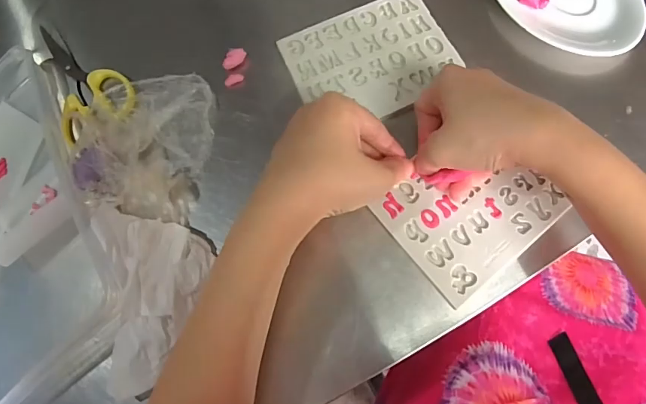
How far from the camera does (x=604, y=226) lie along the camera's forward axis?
214mm

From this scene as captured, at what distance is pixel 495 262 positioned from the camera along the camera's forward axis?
299 mm

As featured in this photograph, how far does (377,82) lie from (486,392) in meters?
0.293

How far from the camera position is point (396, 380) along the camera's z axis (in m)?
0.436

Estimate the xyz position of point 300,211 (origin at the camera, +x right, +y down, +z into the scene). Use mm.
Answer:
(-13, 5, 260)

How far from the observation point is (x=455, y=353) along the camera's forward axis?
0.420 metres

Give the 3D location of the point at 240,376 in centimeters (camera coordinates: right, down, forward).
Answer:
(-5.2, 10.1, 25.8)

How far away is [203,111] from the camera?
357mm

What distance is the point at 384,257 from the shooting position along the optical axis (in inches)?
12.35

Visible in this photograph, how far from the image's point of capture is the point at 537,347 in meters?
0.447

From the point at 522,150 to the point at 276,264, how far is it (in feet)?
0.493

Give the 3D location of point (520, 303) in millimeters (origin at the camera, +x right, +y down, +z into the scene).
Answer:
(221, 113, 477)

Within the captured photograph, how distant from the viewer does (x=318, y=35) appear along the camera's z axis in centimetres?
36.5

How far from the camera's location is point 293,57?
362 mm
